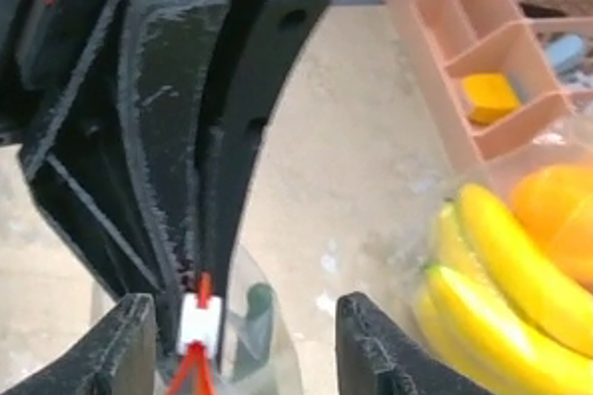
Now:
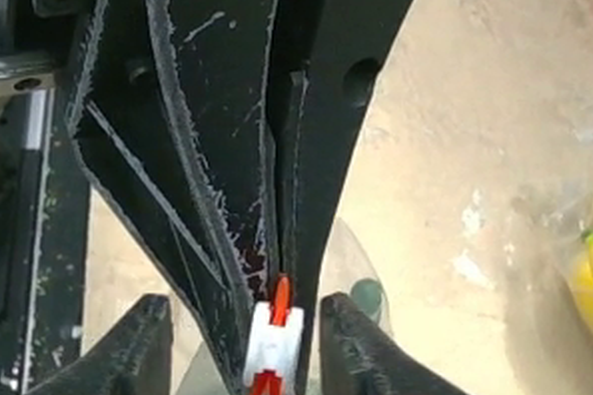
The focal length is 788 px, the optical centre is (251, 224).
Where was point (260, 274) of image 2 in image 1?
[188, 273]
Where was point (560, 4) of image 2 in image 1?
[391, 77]
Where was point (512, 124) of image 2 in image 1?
[358, 180]
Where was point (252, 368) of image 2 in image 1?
[187, 341]
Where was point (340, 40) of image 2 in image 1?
[242, 104]
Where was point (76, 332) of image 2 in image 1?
out of view
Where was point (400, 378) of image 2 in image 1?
on the gripper
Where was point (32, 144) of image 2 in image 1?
out of view
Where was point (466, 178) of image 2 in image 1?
[322, 228]
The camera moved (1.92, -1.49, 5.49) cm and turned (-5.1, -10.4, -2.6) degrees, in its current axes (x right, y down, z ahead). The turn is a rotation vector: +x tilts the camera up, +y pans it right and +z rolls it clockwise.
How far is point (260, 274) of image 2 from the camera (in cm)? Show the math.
Match in image 1: (188, 273)
Lens distortion: small
Without the rotation = (188, 273) rotated by (5.1, 10.4, 2.6) degrees = (331, 203)
Shift in x = 331 - 260 = 71 px
Pixels from centre = 331 - 251 = 80 px
Depth = (focal length * move right - pixels from centre * move ahead) / shift = (788 * 1.92 - 80 * 5.49) / 71 = (1512.96 - 439.2) / 71 = 1073.76 / 71 = 15.1 cm
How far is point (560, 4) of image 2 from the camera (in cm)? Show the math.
Match in image 1: (391, 77)
Lens distortion: small
Without the rotation = (391, 77) rotated by (5.1, 10.4, 2.6) degrees = (559, 3)
Shift in x = 559 - 560 = -1 px, too small to triangulate
Depth by eye ~ 61.8 cm
